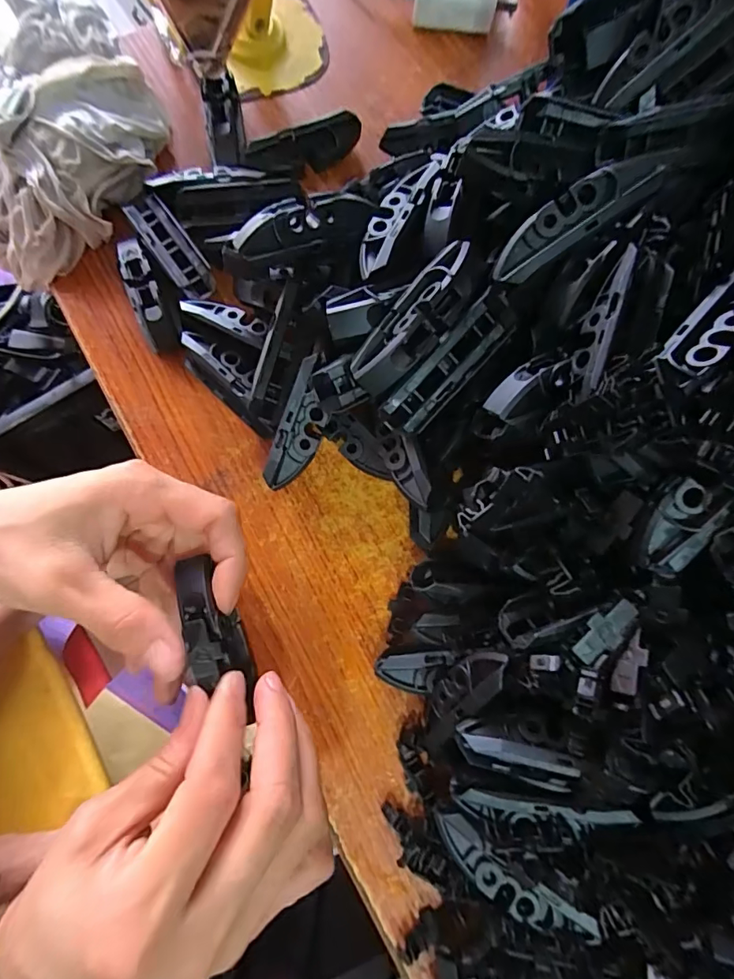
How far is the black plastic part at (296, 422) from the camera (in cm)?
23.1
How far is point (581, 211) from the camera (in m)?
0.189
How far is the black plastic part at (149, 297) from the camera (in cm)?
26.6
